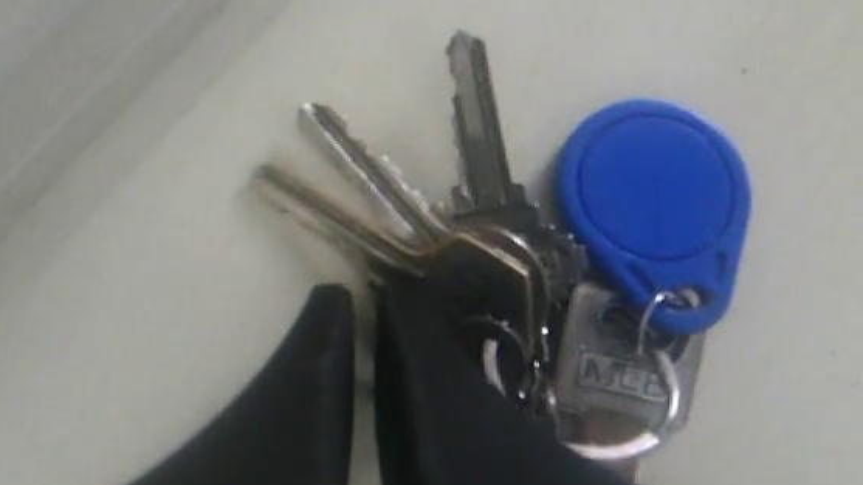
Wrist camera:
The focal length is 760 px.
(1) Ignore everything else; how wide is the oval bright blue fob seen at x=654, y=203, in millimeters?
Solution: ~29 mm.
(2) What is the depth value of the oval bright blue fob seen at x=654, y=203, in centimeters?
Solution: ~12.0 cm.
